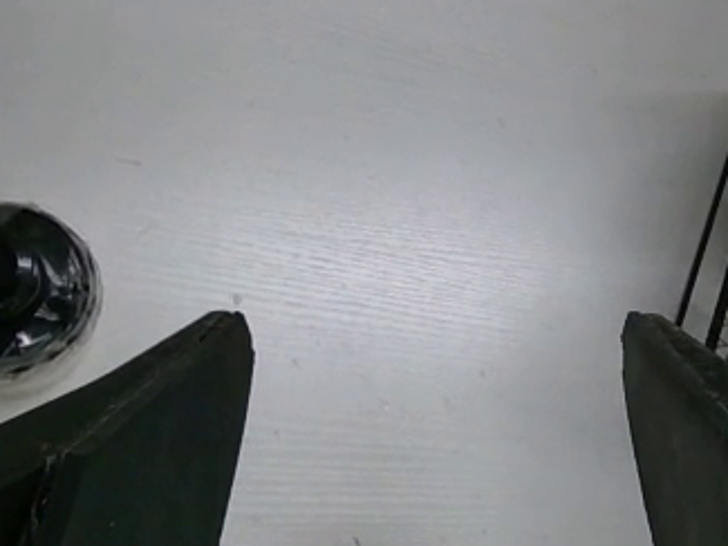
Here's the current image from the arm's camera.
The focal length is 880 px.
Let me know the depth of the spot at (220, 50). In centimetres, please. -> I'd estimate 45.3 cm.
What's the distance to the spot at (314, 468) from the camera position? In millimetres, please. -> It's about 428 mm away.
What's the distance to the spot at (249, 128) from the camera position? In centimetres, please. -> Depth: 45.0 cm.
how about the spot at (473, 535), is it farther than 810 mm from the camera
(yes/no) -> no
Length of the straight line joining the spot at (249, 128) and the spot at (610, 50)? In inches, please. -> About 9.3 in.
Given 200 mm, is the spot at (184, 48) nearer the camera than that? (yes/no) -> no
